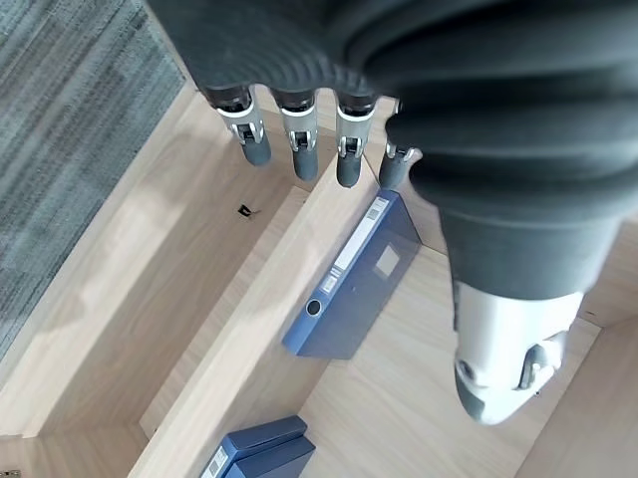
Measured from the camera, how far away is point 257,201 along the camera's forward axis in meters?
0.779

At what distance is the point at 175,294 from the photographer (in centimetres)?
72.6

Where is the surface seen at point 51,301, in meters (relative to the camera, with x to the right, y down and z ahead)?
(-0.508, 0.085, 0.572)

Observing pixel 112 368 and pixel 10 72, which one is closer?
pixel 10 72

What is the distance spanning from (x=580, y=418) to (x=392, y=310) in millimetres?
326

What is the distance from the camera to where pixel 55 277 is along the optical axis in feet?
1.927

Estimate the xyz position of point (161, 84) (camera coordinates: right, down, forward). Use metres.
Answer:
(-0.307, -0.319, 0.581)

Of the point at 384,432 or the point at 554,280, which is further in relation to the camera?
the point at 384,432

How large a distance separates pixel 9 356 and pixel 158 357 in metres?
0.271

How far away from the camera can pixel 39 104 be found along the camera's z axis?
18.63 inches

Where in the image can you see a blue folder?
(354, 289)

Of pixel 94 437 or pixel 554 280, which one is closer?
pixel 554 280

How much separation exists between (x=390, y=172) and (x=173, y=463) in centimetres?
48.4

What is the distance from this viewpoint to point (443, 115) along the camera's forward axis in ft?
0.166

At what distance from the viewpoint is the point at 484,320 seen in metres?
0.070

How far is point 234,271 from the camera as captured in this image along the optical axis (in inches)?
32.64

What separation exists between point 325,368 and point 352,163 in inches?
22.79

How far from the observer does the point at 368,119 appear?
139 millimetres
